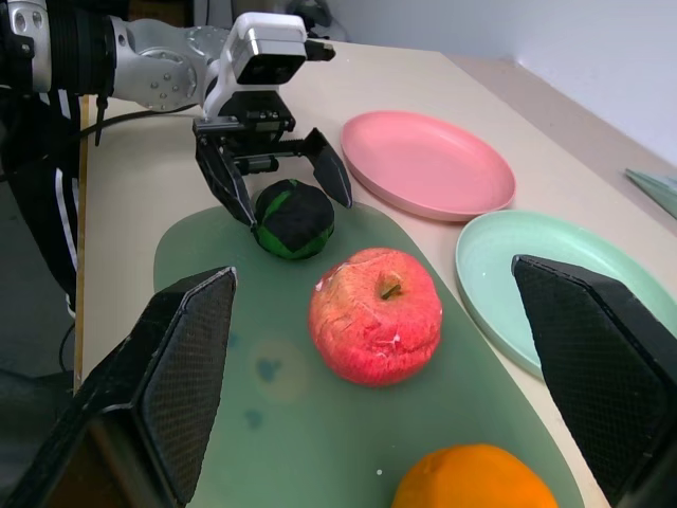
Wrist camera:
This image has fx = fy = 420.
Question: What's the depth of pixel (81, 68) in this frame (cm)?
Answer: The camera is 28.6 centimetres from pixel (81, 68).

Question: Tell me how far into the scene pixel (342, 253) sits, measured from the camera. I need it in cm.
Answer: Roughly 33.3 centimetres.

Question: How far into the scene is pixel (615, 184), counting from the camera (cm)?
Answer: About 54.5 centimetres from the camera.

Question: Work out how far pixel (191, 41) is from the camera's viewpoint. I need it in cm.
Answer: Its depth is about 31.8 centimetres.

